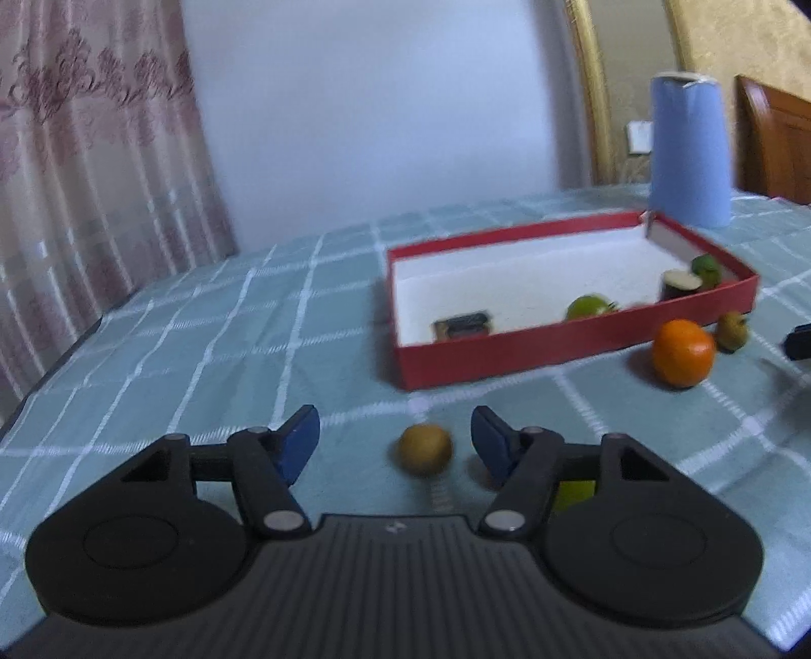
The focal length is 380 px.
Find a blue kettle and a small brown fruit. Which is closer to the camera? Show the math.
Blue kettle: pixel (690, 152), depth ≈ 37.3 cm
Small brown fruit: pixel (425, 449), depth ≈ 16.8 cm
Depths: 16.8 < 37.3
Closer to the camera: small brown fruit
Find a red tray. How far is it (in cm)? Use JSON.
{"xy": [558, 350], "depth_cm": 21.9}
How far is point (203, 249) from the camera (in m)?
1.197
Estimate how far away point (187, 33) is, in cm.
89.2
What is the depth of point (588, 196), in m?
0.613
